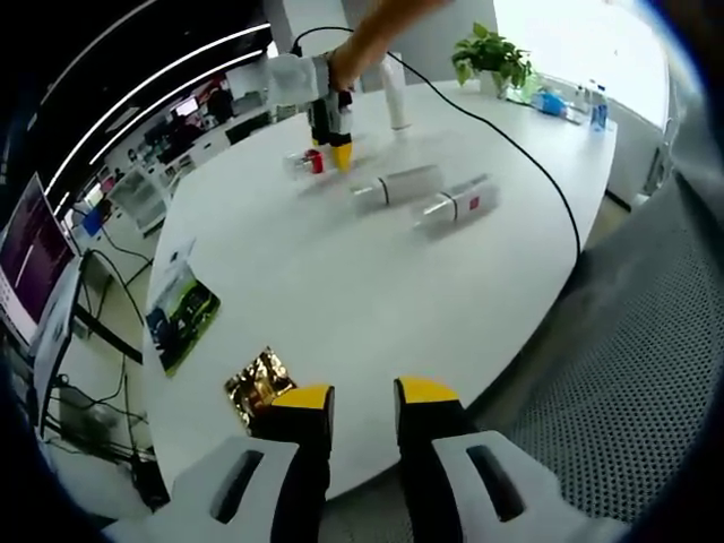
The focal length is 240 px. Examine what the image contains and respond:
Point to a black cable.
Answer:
[503,135]

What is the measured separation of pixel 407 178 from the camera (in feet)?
0.891

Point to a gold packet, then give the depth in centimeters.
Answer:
[258,386], 16.7 centimeters

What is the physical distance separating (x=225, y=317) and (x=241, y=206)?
0.238 meters

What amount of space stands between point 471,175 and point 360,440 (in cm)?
34.4

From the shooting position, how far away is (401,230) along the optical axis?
0.834ft

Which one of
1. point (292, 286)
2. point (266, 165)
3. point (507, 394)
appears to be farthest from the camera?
point (266, 165)

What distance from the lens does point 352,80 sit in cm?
23.7

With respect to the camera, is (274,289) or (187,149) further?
(187,149)

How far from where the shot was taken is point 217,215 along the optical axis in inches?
15.04

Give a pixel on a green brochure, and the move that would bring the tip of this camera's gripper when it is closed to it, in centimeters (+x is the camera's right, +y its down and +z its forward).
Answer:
(182, 311), offset (-22.8, 0.0, 10.9)

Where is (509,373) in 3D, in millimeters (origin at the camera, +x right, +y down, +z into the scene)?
(104, 74, 140)

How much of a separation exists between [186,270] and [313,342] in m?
0.255

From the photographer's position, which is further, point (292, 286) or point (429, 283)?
point (292, 286)

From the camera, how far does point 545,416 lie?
0.109 m

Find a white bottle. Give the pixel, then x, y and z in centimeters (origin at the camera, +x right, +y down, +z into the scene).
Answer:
(395, 104), at (5.2, -29.6, 34.9)

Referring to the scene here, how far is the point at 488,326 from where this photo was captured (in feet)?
0.548

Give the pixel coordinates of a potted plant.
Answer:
[492, 57]

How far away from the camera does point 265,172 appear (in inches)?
18.13

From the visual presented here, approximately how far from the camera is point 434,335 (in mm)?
173

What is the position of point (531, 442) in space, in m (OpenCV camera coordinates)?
(0.111, 0.115, 0.100)

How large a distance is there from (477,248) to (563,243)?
0.368ft

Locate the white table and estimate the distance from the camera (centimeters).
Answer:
[339, 284], 22.1 centimeters
